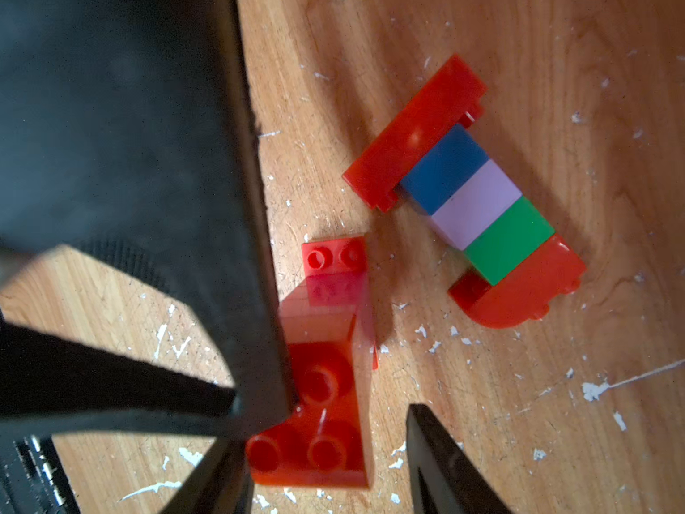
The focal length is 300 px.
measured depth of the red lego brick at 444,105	121mm
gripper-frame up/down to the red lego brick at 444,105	83mm up
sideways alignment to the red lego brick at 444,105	44mm to the right
